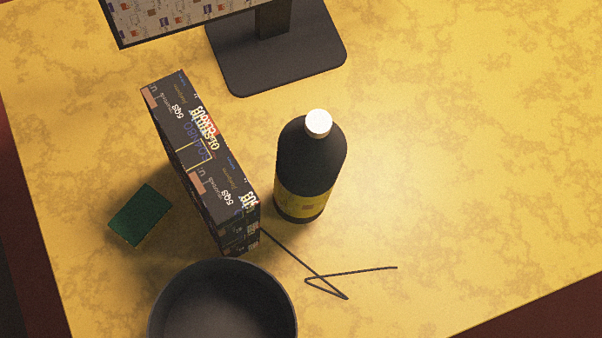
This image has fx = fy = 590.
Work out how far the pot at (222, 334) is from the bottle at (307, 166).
326 millimeters.
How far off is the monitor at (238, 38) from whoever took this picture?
1031 millimeters.
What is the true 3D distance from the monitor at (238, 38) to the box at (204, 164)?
405 millimeters.
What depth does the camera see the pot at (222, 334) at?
873 millimeters.
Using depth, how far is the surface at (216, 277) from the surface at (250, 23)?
452 millimeters.
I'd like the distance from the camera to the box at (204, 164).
693 millimeters.
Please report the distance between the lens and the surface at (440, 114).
1023 millimeters.
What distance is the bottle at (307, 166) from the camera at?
707 millimeters.
